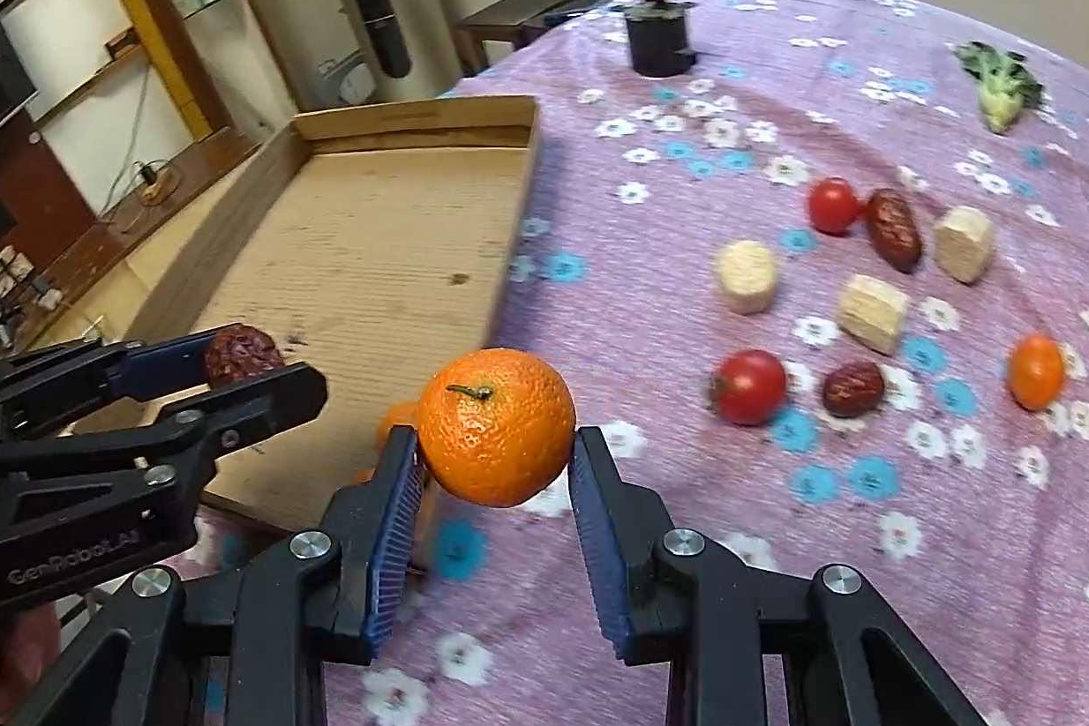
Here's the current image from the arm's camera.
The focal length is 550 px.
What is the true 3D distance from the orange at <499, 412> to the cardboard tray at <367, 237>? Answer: 24.8 centimetres
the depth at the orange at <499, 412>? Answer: 10.9 centimetres
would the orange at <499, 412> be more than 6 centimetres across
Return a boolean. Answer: False
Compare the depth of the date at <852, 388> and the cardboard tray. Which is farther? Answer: The cardboard tray
